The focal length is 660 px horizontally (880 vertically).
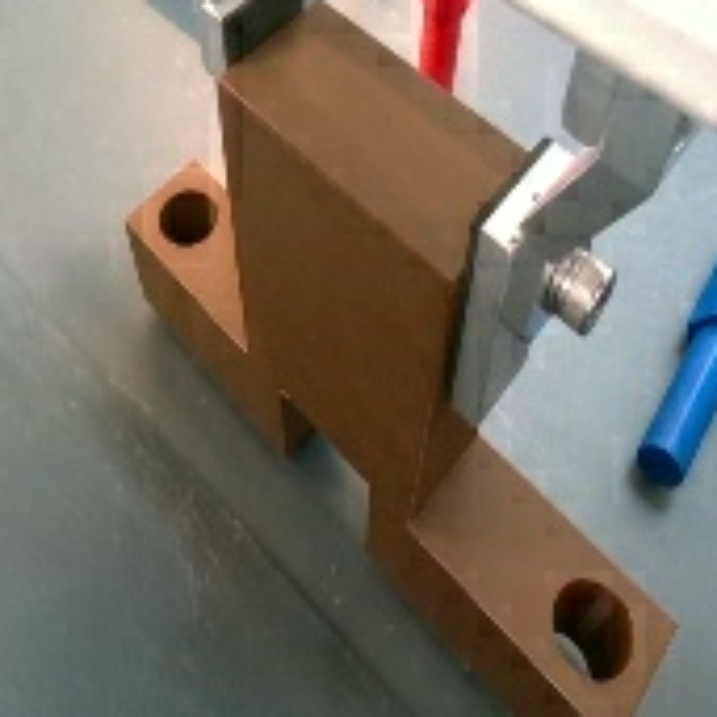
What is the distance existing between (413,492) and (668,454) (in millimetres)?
94

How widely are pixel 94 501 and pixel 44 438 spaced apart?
0.022 metres

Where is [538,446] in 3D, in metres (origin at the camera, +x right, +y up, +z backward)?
(0.061, -0.022, -0.222)

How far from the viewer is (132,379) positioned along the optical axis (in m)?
0.227

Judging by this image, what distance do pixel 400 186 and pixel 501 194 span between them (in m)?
0.020

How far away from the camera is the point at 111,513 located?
0.170 m

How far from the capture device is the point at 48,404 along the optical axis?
0.190m

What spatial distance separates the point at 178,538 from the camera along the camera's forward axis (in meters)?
0.176

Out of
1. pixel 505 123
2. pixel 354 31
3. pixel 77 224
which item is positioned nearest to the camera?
pixel 354 31

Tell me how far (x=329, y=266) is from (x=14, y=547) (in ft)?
0.285

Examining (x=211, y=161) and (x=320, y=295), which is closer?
(x=320, y=295)

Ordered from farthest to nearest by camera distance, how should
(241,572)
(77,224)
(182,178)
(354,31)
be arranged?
(77,224) > (182,178) > (241,572) > (354,31)

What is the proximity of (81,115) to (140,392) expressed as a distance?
11.3 cm

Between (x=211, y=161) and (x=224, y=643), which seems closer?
(x=224, y=643)

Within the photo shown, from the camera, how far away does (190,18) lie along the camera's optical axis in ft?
1.014

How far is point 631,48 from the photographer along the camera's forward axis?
0.070 m

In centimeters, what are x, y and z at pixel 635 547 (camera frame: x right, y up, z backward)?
(8.7, -4.5, -20.8)

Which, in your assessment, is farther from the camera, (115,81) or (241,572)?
(115,81)

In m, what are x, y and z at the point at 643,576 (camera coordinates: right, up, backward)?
(0.089, -0.051, -0.204)

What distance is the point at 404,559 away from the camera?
180 mm

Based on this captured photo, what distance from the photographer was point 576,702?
15.2 centimetres

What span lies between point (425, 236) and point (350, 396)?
0.163ft

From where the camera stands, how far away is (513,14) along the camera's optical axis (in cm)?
31.6
